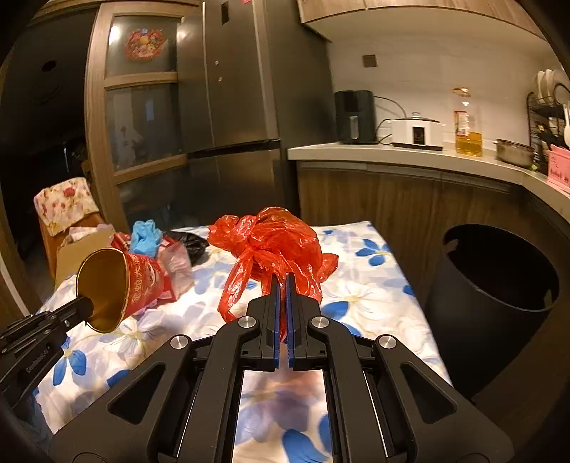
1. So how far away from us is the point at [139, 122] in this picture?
100.4cm
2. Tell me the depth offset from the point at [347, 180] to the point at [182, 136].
36.1cm
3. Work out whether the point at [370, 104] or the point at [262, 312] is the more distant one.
the point at [370, 104]
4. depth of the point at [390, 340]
6.5cm
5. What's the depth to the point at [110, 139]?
87.2cm
